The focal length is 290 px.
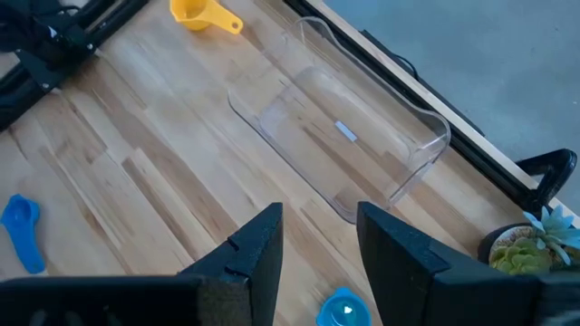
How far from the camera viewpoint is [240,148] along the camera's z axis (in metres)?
0.484

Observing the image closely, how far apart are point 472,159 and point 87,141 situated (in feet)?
2.106

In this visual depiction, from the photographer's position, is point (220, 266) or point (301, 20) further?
point (301, 20)

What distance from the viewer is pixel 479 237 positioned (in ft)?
1.350

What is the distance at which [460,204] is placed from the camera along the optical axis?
423mm

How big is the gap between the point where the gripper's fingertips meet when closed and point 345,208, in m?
0.344

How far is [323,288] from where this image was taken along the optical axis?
42.6cm

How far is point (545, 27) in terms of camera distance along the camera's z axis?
1.286 m

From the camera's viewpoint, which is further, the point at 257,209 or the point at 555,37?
the point at 555,37

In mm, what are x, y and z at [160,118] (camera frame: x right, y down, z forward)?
(-236, -80, 513)

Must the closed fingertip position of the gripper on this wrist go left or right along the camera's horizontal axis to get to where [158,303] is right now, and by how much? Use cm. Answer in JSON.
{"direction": "left", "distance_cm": 2.7}

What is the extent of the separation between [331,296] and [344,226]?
0.100 metres

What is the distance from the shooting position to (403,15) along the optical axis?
1.386 m

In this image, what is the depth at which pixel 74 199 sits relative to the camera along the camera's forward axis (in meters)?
0.505

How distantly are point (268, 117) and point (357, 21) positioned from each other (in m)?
1.162

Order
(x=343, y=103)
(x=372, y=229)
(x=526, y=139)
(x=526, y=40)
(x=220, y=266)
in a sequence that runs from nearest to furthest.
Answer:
(x=220, y=266) < (x=372, y=229) < (x=343, y=103) < (x=526, y=139) < (x=526, y=40)

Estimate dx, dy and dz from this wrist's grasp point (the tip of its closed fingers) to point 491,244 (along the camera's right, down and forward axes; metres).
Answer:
(0.230, 0.081, 0.247)

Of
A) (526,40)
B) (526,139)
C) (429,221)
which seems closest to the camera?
(429,221)

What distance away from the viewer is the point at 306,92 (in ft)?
1.596

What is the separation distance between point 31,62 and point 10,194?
0.801 feet

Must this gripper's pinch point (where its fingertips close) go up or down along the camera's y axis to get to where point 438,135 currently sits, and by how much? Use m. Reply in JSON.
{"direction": "up", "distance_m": 0.062}

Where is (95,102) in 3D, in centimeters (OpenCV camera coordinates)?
(-36.9, -11.3, 53.7)

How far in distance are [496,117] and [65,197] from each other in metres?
1.475

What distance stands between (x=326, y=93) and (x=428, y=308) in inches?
17.58

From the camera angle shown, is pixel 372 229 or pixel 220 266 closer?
pixel 220 266

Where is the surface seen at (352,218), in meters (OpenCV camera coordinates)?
(0.085, 0.082, 0.439)

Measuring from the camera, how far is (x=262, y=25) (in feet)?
1.712
